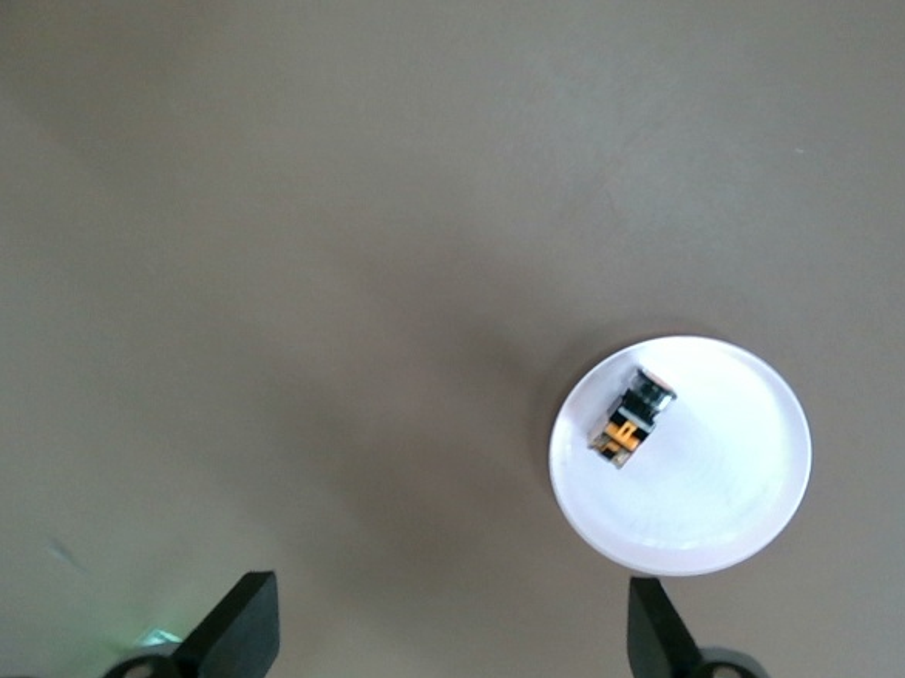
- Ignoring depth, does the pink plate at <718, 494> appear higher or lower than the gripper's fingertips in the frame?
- The pink plate at <718, 494> is higher in the frame.
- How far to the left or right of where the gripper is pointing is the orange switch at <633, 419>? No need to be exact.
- To line the gripper up with the orange switch at <633, 419>, it needs to move 11 cm to the right.
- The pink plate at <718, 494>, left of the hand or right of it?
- In this image, the pink plate at <718, 494> sits on the gripper's right.
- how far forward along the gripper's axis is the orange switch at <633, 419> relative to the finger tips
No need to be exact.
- Along the tool axis, the orange switch at <633, 419> sits beyond the tool tip by 25 cm.
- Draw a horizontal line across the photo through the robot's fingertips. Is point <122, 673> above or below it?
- Point <122, 673> appears below the robot's fingertips in the photo.
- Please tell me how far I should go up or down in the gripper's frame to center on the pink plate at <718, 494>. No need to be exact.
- The up/down offset of the pink plate at <718, 494> from the tool axis, in the tool frame, is 6 cm down.
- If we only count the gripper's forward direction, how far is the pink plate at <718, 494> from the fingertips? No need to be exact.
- Depth-wise, along the approach, the pink plate at <718, 494> lies in front of the fingers by 28 cm.
